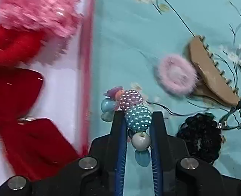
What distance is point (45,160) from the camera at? 17.2 centimeters
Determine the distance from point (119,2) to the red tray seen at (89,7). 6.3 centimeters
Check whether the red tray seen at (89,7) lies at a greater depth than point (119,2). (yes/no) No
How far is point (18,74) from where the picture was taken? 19.6 centimeters
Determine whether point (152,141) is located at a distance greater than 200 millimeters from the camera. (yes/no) No
